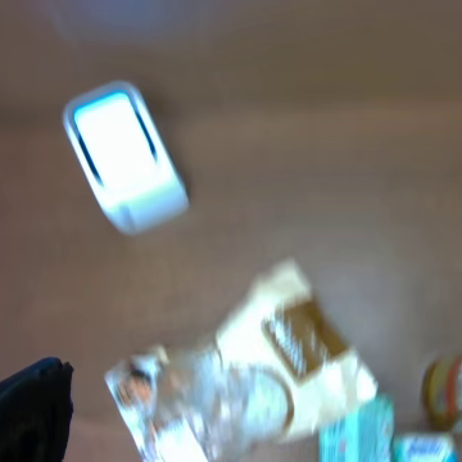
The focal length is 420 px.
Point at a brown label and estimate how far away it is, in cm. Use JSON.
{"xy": [307, 340], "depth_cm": 40.1}
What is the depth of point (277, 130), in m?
0.541
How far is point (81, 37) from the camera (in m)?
0.447
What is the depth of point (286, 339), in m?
0.405
